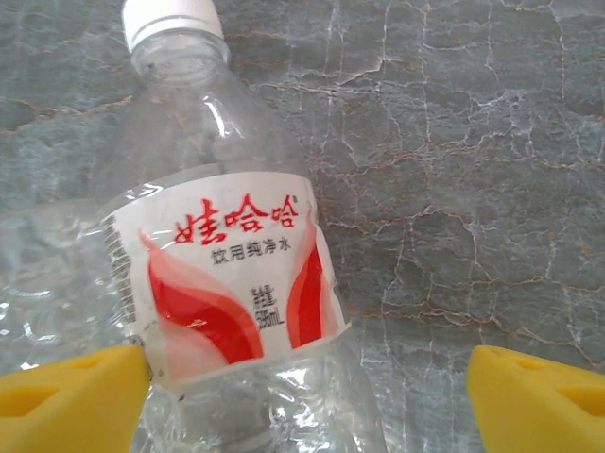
Is the tool tip left of the white cap? Return a boolean.
false
Camera distance of the white cap? Round it.
11 cm
Does the robot need to move its hand up or down, as its camera sees things, to point at the white cap?
up
